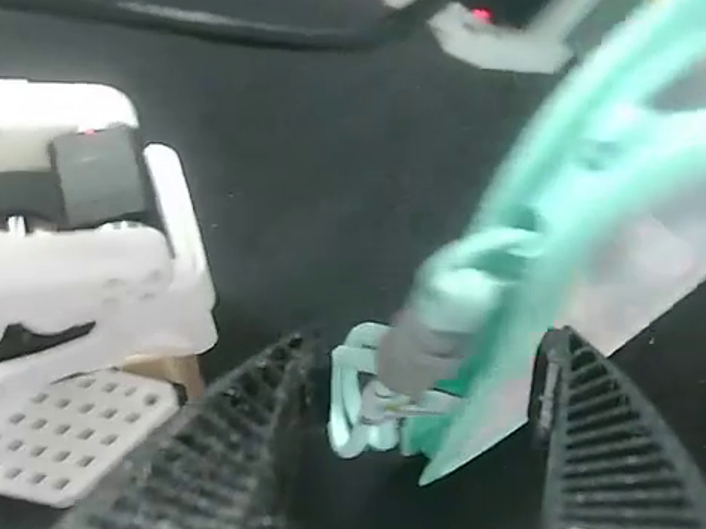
what is distance of the spot at (319, 130) to the camera
Measure in inches.
=> 13.8 inches
Using depth, how far is the spot at (335, 275) from the spot at (362, 66)? Measure in inches.
=> 5.0 inches
Distance of the spot at (220, 82) relative to the spot at (269, 8)? Measure in inches.
=> 2.4 inches
